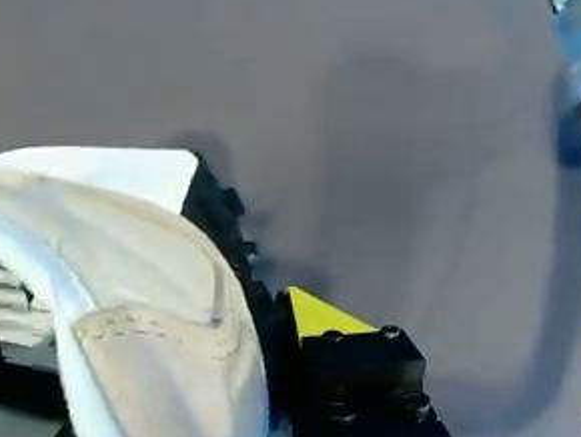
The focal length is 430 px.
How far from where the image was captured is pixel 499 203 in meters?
0.480

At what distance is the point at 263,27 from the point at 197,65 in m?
0.083

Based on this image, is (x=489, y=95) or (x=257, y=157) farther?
(x=489, y=95)

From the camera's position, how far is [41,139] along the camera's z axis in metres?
0.373

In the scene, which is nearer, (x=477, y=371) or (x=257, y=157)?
(x=257, y=157)

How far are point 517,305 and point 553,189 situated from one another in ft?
0.529

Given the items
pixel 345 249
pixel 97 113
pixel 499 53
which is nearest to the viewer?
pixel 97 113

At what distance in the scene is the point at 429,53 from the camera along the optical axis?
1.491 feet

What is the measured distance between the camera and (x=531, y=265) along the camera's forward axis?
1.622 ft

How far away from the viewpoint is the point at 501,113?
478mm

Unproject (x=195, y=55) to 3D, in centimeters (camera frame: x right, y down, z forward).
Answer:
(-9.7, -16.5, 40.1)

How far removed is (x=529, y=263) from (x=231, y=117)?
418 millimetres

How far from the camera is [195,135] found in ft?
1.328

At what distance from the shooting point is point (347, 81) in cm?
43.4

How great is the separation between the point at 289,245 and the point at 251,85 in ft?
0.549

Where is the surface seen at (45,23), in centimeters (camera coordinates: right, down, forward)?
(-26.6, -20.1, 36.6)

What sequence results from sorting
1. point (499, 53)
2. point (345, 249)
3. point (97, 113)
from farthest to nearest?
point (499, 53)
point (345, 249)
point (97, 113)

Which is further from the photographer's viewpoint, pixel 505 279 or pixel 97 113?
pixel 505 279

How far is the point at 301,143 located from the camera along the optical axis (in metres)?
0.426

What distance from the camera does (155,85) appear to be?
394 mm

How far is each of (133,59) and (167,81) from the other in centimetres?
4.4

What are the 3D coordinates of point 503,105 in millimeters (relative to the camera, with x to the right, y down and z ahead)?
(275, -130, 478)

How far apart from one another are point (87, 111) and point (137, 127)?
5.6 centimetres
